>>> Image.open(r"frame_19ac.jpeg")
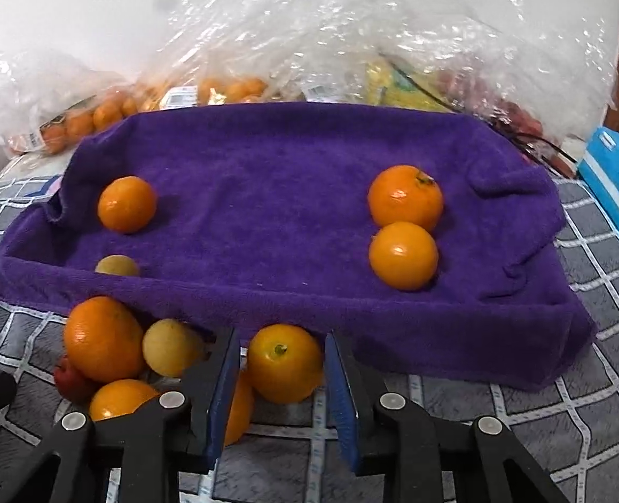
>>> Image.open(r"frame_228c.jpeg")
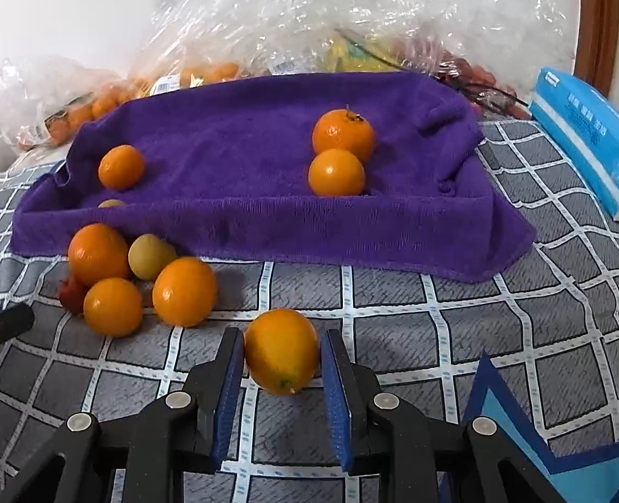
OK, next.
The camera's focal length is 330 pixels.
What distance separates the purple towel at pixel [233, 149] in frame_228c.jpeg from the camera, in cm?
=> 26.5 cm
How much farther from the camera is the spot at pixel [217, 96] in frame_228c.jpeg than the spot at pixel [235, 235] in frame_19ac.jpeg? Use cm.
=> 10.9 cm
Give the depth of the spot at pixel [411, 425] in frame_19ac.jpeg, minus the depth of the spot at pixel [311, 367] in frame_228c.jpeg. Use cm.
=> -4.3 cm
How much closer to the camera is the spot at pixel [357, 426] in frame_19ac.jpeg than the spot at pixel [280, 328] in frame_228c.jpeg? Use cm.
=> 4.1 cm
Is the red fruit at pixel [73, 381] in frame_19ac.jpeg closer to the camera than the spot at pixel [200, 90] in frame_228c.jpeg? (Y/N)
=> Y
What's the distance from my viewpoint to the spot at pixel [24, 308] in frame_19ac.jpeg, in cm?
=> 15.7 cm
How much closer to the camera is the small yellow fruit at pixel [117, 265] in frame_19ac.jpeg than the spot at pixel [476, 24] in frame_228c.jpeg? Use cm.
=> 15.5 cm
